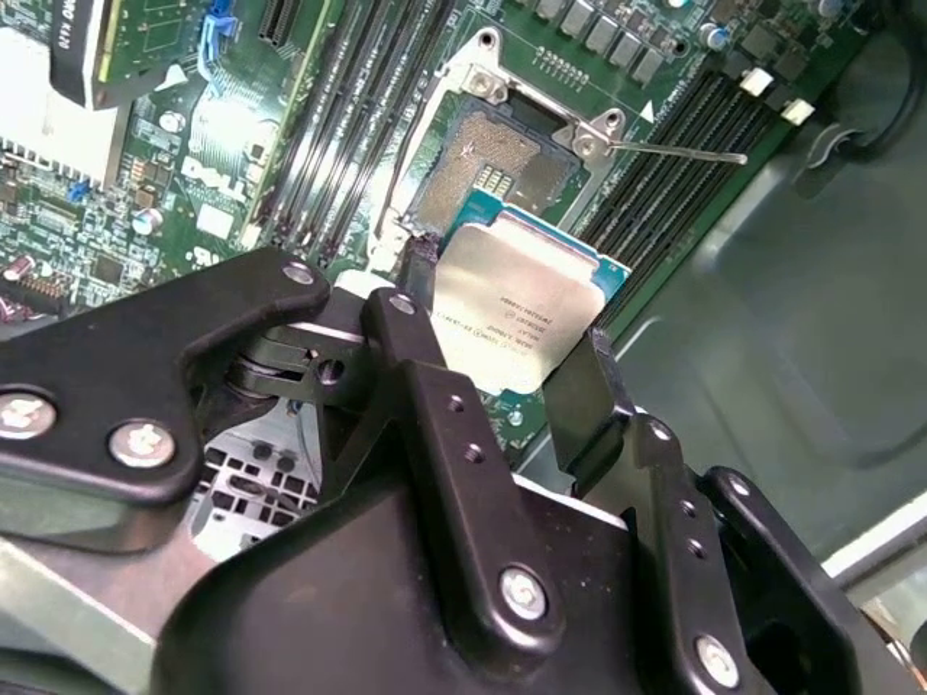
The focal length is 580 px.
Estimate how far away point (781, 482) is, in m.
0.164
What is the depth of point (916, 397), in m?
0.143
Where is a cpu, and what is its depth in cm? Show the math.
Position in the image: (527, 304)
Opposite edges: (437, 263), (579, 342)
Apparent size = √((579 - 437)² + (342 - 263)²) = 162 px
Actual size ≈ 4.4 cm
Depth = focal length · actual size / apparent size = 580 · 4.4 / 162 = 15.8 cm
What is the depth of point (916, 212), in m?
0.165
